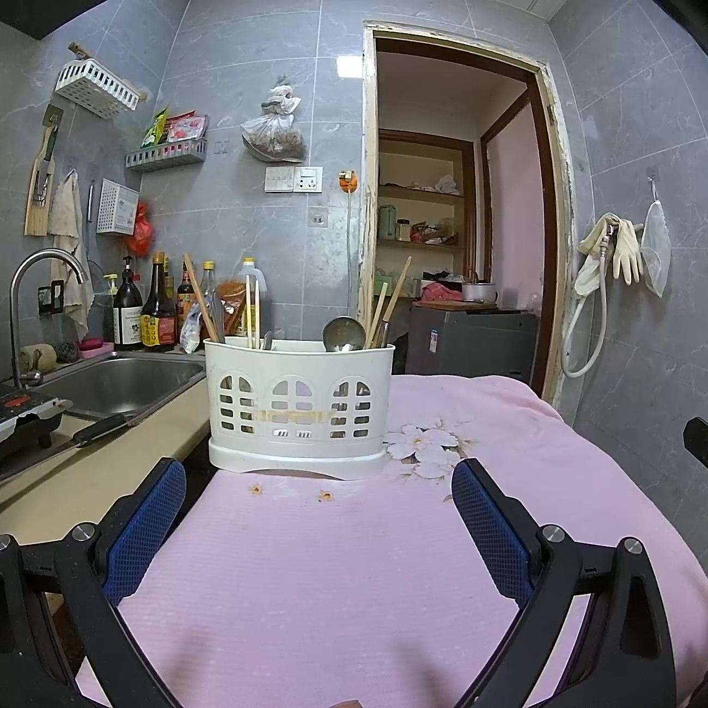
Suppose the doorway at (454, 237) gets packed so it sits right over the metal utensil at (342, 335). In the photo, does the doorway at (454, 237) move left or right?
left
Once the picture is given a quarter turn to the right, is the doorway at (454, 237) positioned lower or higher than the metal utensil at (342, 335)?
lower
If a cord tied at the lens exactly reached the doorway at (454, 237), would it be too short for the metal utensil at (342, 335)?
no
